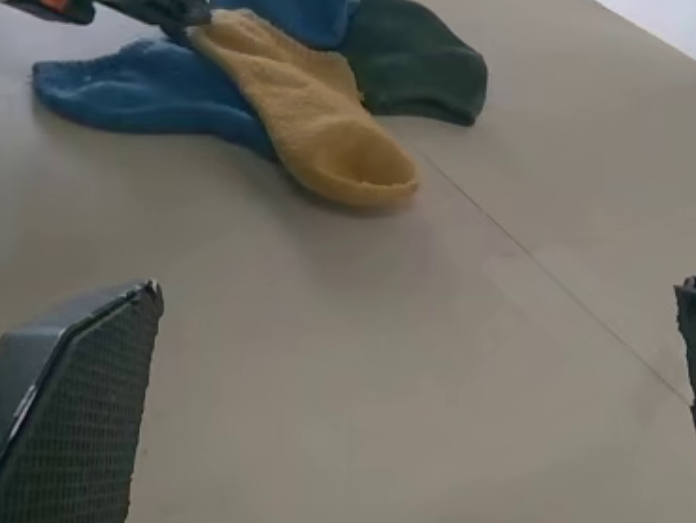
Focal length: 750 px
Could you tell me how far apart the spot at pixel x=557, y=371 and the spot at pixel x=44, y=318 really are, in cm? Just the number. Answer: 25
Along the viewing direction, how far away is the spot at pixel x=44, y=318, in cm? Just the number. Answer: 8
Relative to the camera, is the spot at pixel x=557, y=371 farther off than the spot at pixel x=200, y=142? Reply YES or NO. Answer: NO
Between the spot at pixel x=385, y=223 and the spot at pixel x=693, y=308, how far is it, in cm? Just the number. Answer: 26
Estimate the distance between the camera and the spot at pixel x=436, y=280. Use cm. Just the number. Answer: 33
